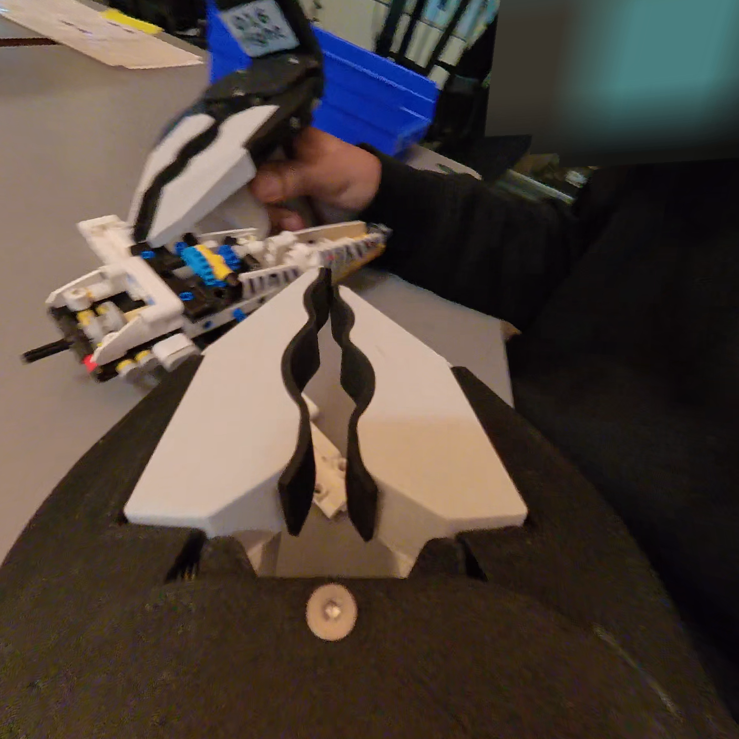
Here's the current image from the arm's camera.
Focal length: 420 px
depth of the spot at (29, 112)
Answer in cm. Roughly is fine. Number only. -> 32
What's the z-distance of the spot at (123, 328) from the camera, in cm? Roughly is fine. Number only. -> 16
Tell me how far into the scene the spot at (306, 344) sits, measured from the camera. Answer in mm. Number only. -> 103
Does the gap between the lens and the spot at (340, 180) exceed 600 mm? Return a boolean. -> false
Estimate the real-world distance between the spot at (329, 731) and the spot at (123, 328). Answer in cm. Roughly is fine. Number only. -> 15
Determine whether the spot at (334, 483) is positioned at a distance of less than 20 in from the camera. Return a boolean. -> true
